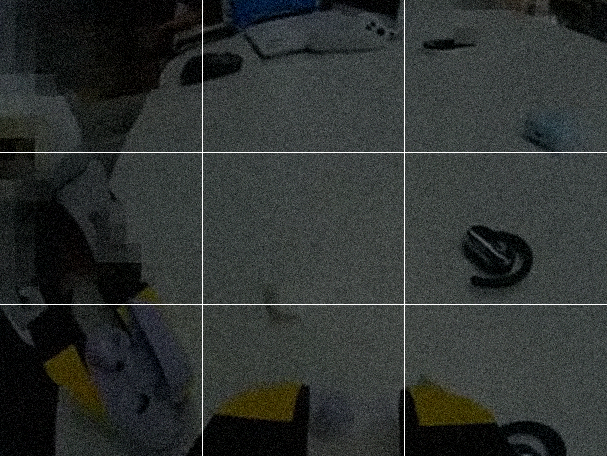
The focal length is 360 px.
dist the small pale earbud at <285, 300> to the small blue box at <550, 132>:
0.259 meters
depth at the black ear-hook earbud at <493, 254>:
0.169 meters
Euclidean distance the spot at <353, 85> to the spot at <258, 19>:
0.635 meters
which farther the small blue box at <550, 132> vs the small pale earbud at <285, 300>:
The small blue box
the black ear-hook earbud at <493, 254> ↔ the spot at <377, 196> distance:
0.089 meters
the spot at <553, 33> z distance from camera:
0.662 meters
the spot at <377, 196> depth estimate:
0.232 meters
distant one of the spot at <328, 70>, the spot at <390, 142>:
The spot at <328, 70>
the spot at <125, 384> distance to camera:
0.115 meters
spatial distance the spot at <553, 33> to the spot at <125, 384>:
1.074 meters
